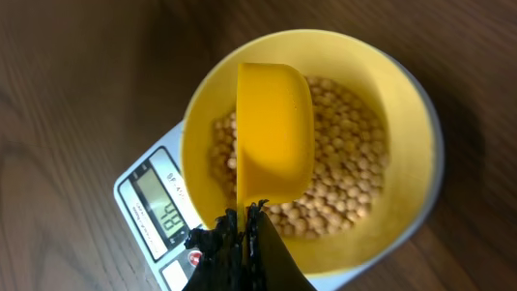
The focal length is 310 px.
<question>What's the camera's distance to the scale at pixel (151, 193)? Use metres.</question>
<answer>0.240</answer>
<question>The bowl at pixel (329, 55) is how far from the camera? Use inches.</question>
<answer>6.7</answer>
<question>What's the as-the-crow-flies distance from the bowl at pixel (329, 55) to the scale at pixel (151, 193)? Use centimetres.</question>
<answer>16.2</answer>
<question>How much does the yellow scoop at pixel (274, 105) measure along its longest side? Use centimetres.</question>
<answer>5.5</answer>
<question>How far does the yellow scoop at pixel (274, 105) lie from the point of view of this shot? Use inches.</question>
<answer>4.6</answer>
